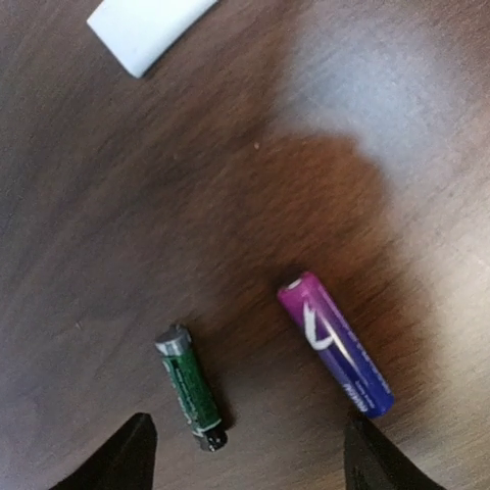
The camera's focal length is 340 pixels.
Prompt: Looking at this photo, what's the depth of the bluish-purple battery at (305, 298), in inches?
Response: 3 inches.

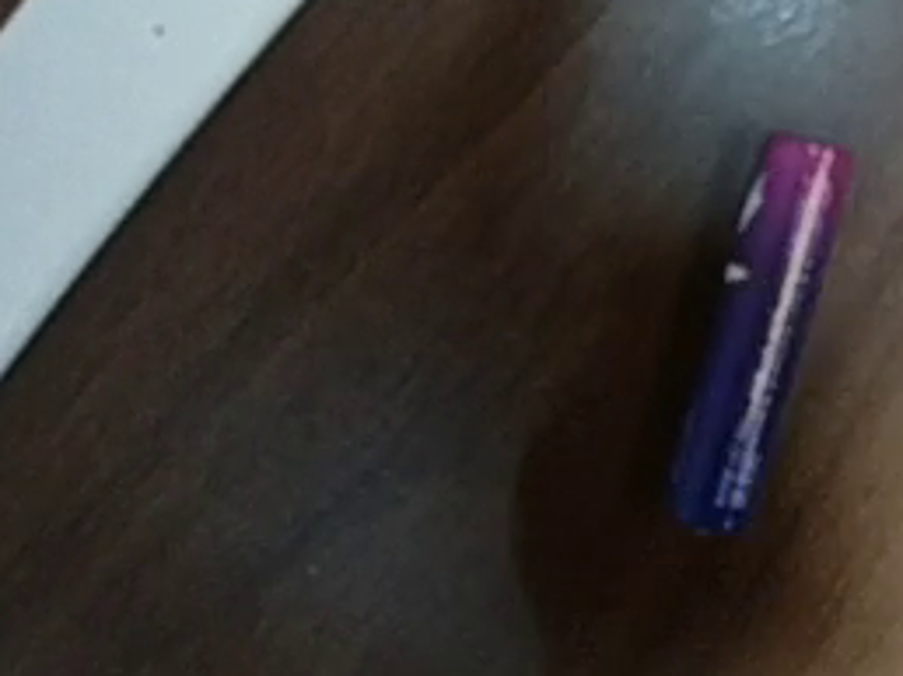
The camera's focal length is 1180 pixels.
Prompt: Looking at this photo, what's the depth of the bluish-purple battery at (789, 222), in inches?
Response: 5 inches.

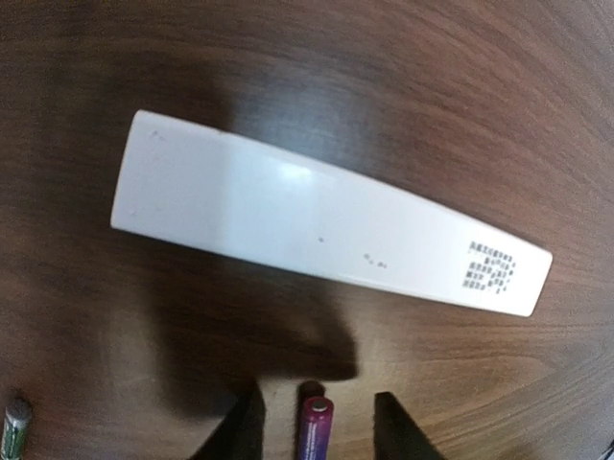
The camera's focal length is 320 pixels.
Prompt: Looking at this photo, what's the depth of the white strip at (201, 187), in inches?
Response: 3 inches.

